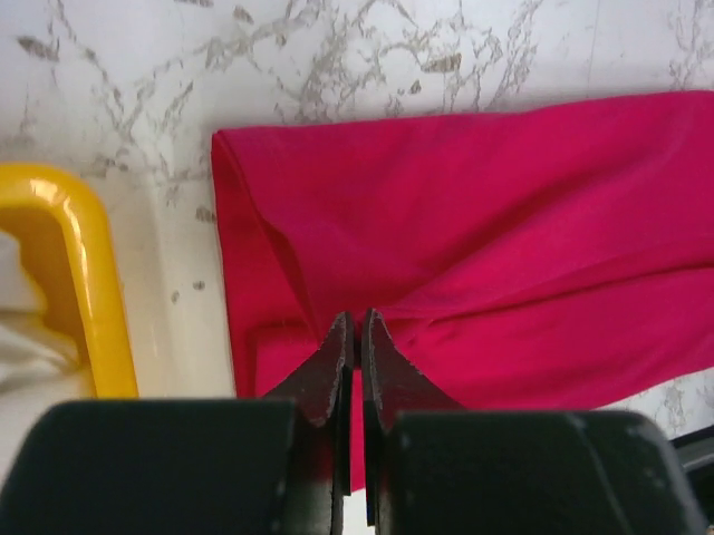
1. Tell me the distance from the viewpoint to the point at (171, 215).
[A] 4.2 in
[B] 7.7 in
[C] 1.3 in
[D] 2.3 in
B
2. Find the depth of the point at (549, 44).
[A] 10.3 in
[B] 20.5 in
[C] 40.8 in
A
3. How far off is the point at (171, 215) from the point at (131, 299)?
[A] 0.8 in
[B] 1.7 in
B
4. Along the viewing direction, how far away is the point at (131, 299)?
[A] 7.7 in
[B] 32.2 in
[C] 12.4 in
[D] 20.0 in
A
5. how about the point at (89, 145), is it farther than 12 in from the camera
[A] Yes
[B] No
B
